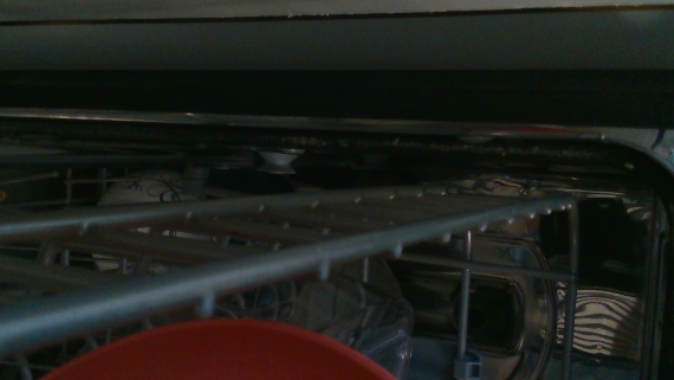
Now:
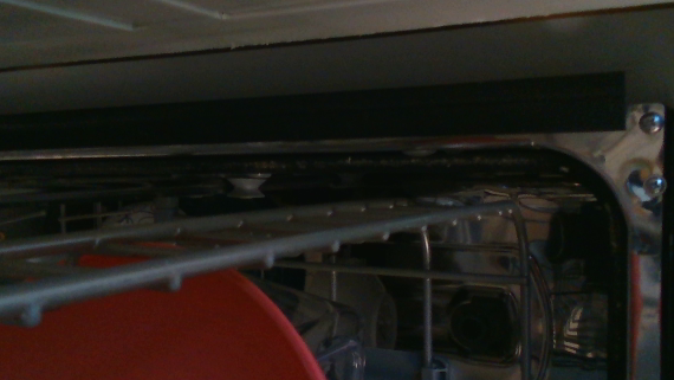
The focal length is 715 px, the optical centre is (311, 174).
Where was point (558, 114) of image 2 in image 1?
[637, 109]
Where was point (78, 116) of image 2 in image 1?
[109, 77]
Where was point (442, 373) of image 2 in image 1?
[476, 366]
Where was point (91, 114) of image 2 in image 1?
[123, 76]
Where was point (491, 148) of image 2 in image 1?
[554, 139]
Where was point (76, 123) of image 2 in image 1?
[106, 85]
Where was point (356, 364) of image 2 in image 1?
[403, 355]
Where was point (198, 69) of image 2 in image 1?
[245, 36]
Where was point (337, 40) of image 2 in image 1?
[402, 16]
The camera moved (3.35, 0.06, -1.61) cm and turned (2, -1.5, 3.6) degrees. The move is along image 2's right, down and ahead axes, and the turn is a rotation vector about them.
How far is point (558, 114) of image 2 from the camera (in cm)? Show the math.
In image 1: (637, 109)
Lens distortion: small
Without the rotation = (637, 109) rotated by (-2, 1.5, -3.6) degrees = (655, 112)
Disparity in x = 655 - 558 = 97 px
Pixels from centre = 655 - 311 = 344 px
Depth = (focal length * move right - pixels from centre * move ahead) / disparity = (715 * 3.35 - 344 * (-1.61)) / 97 = (2395.25 - (-553.84)) / 97 = 2949.09 / 97 = 30.4 cm
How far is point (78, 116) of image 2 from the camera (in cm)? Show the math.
In image 1: (109, 77)
Lens distortion: small
Without the rotation = (109, 77) rotated by (-2, 1.5, -3.6) degrees = (125, 115)
Disparity in x = 125 - 78 = 47 px
Pixels from centre = 125 - 311 = -186 px
Depth = (focal length * move right - pixels from centre * move ahead) / disparity = (715 * 3.35 - (-186) * (-1.61)) / 47 = (2395.25 - 299.46) / 47 = 2095.79 / 47 = 44.6 cm
